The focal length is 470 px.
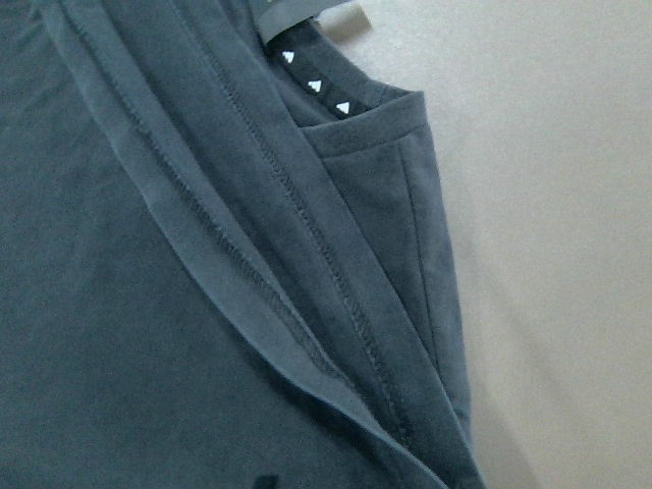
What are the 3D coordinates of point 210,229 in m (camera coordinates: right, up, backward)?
(-0.050, 0.006, -0.203)

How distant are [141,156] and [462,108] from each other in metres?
0.149

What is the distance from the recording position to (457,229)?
20.4 centimetres

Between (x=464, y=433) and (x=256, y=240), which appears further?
(x=256, y=240)

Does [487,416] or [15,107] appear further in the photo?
[15,107]

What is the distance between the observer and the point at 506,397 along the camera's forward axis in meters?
0.186

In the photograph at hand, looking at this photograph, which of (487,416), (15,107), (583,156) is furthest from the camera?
(15,107)

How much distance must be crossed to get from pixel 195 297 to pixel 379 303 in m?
0.079

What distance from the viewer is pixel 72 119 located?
23.1 centimetres

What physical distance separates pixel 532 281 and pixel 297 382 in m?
0.104

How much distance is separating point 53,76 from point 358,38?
0.511 feet

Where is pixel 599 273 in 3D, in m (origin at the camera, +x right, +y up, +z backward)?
(0.112, -0.013, -0.193)

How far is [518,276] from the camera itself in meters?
0.196

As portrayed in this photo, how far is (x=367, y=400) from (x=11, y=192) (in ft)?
0.631

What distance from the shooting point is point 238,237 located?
7.90 inches

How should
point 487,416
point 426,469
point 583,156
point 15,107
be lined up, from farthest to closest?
1. point 15,107
2. point 583,156
3. point 487,416
4. point 426,469

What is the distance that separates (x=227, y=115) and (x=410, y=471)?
165mm

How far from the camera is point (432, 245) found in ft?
0.635

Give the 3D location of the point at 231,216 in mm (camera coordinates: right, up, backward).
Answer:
(-41, 11, -204)

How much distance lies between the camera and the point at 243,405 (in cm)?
18.9

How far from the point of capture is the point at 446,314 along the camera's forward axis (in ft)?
0.614

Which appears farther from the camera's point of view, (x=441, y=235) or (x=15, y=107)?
(x=15, y=107)

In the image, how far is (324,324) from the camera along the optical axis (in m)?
0.191
